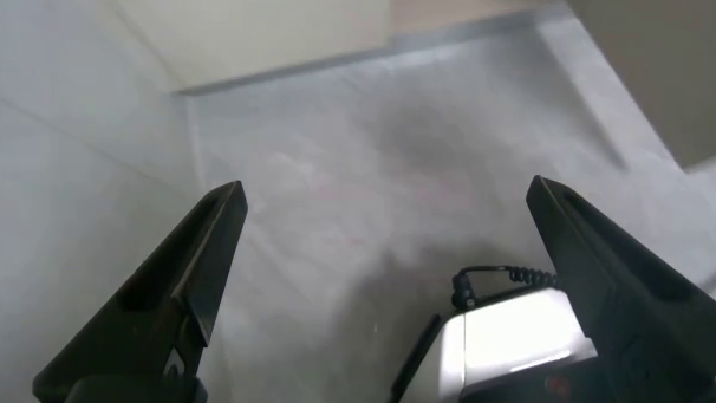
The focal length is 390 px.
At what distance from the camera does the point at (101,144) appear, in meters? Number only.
0.49

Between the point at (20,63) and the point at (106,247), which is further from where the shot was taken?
point at (106,247)

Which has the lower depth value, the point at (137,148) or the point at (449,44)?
point at (137,148)

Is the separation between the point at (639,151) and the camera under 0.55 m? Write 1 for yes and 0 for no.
0

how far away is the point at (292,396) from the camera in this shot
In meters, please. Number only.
0.71

